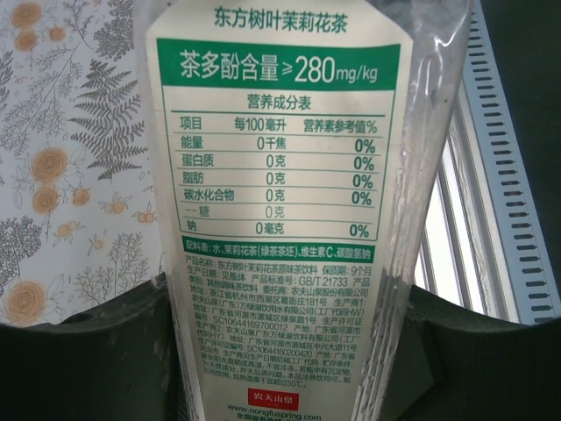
> pixel (493, 71) or pixel (172, 328) nearer to camera
Pixel (172, 328).
> the camera and pixel (119, 397) more than 4 centimetres apart? (yes/no)
Yes.
> What's the camera depth reading for pixel (43, 151)?
38.1 centimetres.
> what's the real distance pixel (543, 142) to pixel (119, 397)
43.5 centimetres.
> Work out whether pixel (48, 271) or pixel (195, 228) is the more distant one.
Pixel (48, 271).
> please estimate depth for pixel (543, 142)
35.4 centimetres.
> Could you tell me how far apart pixel (48, 271) and pixel (195, 228) really are?
35.6 centimetres.
